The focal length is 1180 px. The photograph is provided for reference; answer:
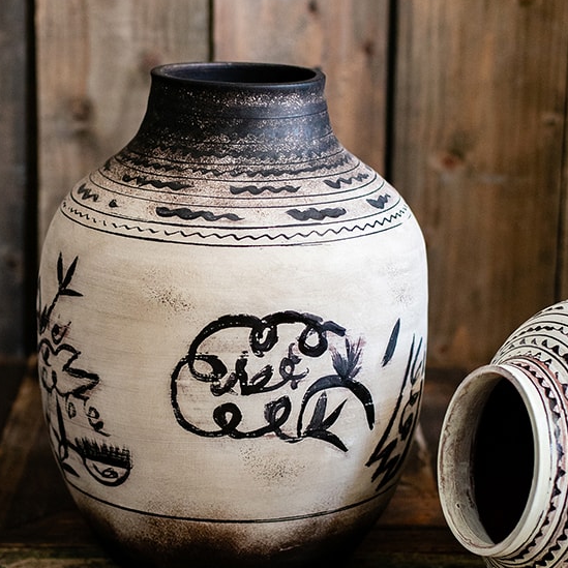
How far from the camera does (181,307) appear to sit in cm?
106

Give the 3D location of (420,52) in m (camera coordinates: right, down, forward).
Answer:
(0.19, -0.33, 1.66)

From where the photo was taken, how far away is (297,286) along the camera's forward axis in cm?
106

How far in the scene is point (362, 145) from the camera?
1697mm

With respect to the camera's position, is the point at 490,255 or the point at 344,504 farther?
the point at 490,255

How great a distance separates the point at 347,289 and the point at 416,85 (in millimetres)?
669

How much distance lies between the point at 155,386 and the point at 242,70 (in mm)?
378

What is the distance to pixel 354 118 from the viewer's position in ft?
5.51

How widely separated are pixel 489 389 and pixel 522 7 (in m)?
0.69

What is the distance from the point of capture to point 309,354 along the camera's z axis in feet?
3.51

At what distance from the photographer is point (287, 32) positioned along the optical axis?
64.7 inches

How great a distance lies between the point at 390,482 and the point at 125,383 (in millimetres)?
311

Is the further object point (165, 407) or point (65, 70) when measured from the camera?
point (65, 70)

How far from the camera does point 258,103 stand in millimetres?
1120

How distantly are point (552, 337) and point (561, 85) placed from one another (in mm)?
671

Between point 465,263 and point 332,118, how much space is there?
0.30 metres

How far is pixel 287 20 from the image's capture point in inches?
64.4

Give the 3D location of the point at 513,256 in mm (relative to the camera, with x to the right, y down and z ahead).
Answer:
(340, -41, 1746)

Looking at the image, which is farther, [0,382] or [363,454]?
[0,382]

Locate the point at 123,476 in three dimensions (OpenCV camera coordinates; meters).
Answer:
(-0.16, 0.19, 1.13)

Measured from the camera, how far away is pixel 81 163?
1.69m
